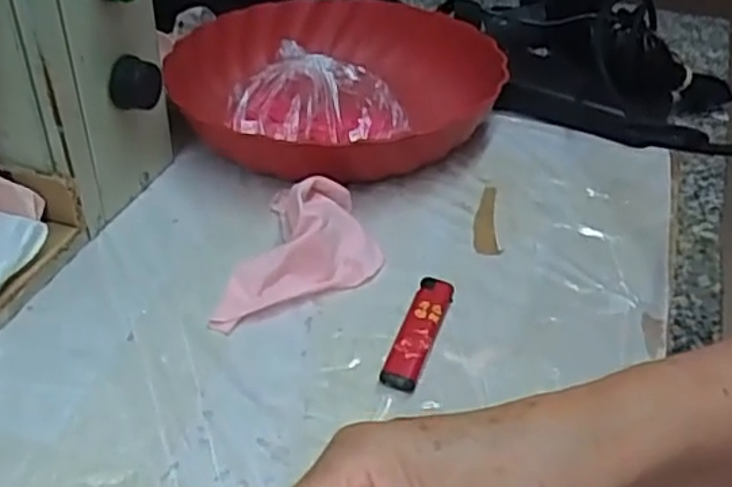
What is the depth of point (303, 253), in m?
0.408
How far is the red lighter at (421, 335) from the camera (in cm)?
39.3
